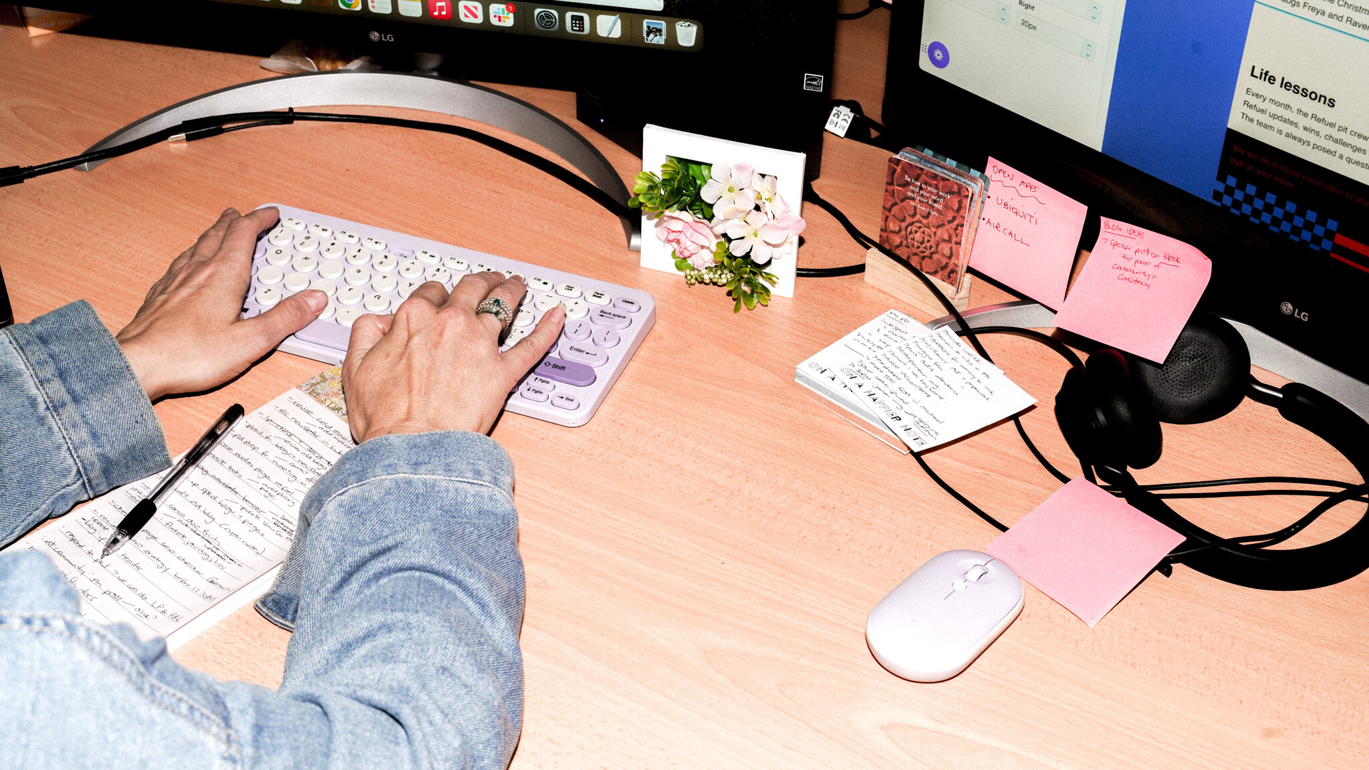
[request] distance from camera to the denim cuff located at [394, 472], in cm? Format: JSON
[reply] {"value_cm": 67.5}
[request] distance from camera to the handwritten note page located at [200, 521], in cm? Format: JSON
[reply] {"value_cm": 71.3}
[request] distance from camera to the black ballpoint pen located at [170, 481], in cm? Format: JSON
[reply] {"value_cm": 72.9}
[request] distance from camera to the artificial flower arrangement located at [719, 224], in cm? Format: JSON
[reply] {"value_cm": 85.4}
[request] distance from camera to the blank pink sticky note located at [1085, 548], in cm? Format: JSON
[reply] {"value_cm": 71.7}
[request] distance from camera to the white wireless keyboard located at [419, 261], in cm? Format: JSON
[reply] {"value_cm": 87.5}
